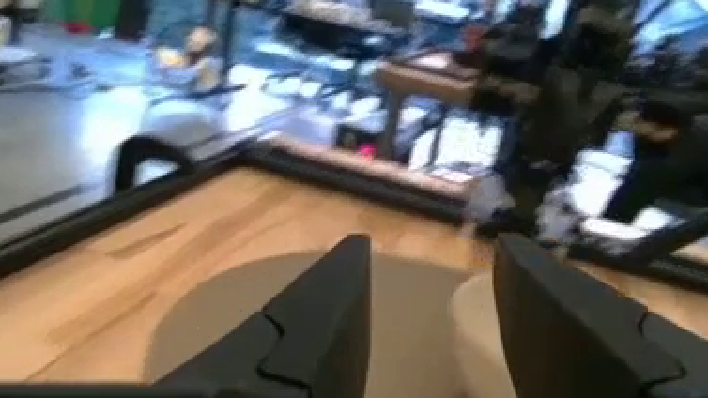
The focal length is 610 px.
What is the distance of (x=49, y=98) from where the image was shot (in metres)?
3.985

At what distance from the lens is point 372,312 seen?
0.520 metres

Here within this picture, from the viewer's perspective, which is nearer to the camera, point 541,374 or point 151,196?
point 541,374

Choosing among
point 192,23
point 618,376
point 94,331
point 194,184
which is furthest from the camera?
point 192,23

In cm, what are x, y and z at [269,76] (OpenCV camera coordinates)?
(-64.1, -94.1, 462.3)

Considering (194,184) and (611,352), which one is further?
(194,184)

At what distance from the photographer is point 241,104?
15.177ft

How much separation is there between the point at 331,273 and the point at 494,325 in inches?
14.28

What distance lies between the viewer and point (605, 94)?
0.545 metres

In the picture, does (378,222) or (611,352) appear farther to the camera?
(378,222)

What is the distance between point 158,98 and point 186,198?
13.360ft

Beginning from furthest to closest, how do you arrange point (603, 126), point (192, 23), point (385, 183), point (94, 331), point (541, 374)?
1. point (192, 23)
2. point (385, 183)
3. point (603, 126)
4. point (94, 331)
5. point (541, 374)

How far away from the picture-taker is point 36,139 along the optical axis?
128.95 inches

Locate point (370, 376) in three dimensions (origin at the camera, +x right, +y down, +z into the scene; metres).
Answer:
(0.012, 0.125, 0.440)

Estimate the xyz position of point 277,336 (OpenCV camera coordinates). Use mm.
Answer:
(-8, 15, 69)

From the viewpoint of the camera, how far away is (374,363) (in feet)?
1.490

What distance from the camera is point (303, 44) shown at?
4.480m

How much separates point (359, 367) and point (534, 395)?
0.025 metres

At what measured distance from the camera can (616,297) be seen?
0.257 ft

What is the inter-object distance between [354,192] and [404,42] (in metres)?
3.667

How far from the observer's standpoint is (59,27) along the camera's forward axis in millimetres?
4801

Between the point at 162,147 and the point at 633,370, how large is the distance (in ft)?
2.270

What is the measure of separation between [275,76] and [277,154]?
388.9 cm
